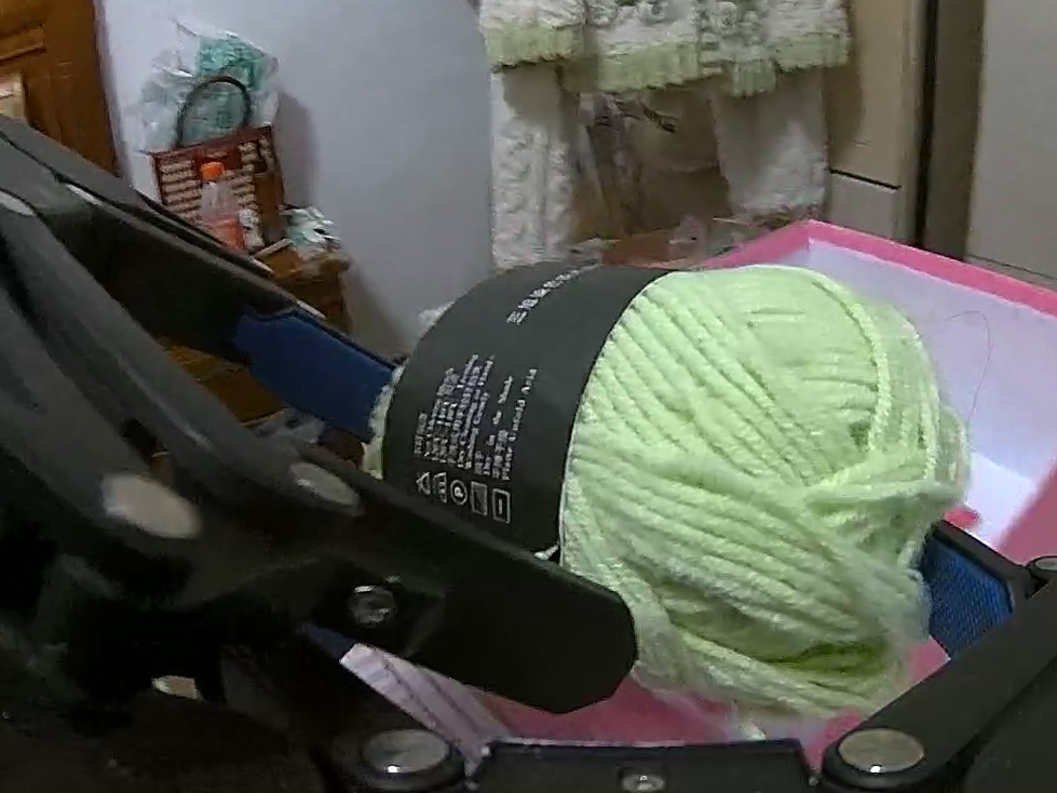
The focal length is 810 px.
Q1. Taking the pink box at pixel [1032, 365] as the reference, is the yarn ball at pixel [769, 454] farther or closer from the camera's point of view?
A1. Closer

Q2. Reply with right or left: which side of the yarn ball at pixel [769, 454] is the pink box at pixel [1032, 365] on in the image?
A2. Right

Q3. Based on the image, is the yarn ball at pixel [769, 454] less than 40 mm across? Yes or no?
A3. No

